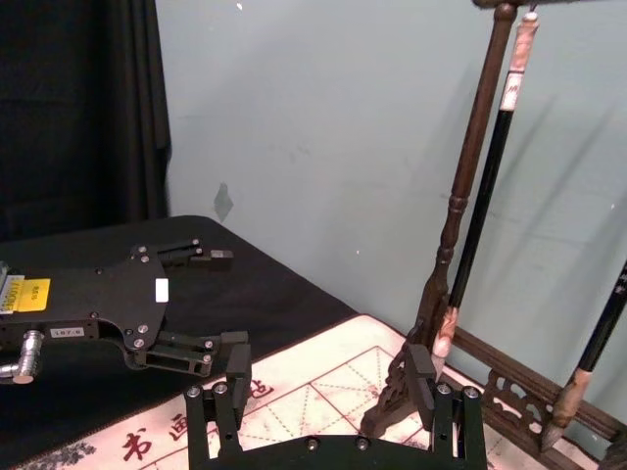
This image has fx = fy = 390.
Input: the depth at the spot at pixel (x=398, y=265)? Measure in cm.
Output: 45.6 centimetres
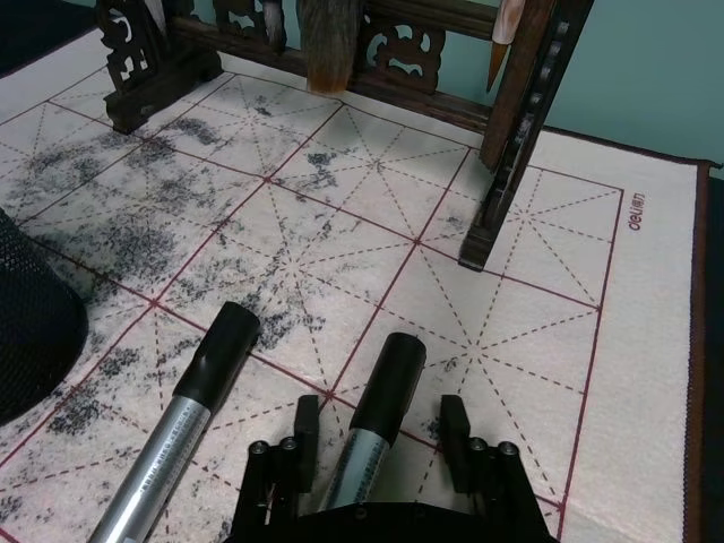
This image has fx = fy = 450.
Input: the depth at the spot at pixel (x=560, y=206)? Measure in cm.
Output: 26.8 centimetres
